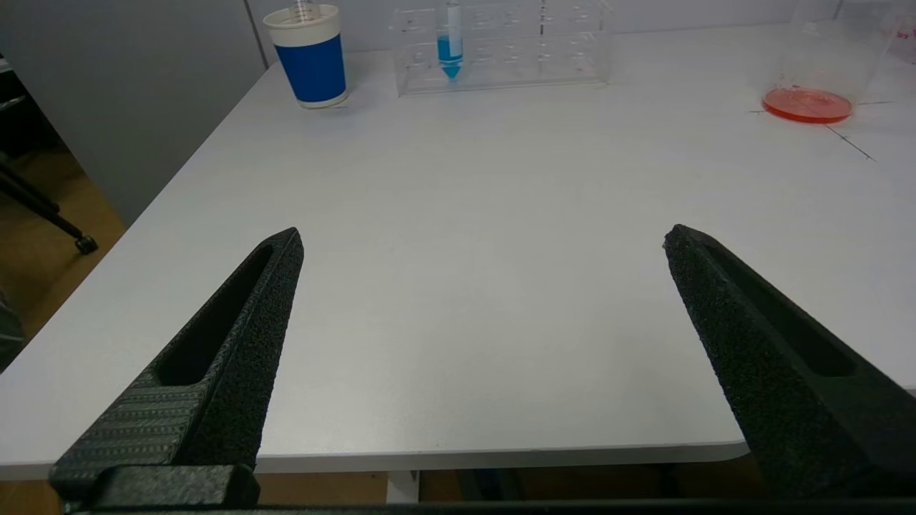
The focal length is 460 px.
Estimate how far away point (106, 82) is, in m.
0.77
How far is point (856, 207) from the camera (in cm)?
32.1
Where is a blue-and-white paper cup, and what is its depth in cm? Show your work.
Position in the image: (306, 40)
Edges: (280, 61), (342, 53)
Span in the image = √((342 − 280)² + (61 − 53)²) = 63 px
Physical span ≈ 6.5 cm
Depth = focal length × physical span / span in the image = 460 × 6.5 / 63 = 47.5 cm
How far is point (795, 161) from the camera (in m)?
0.37
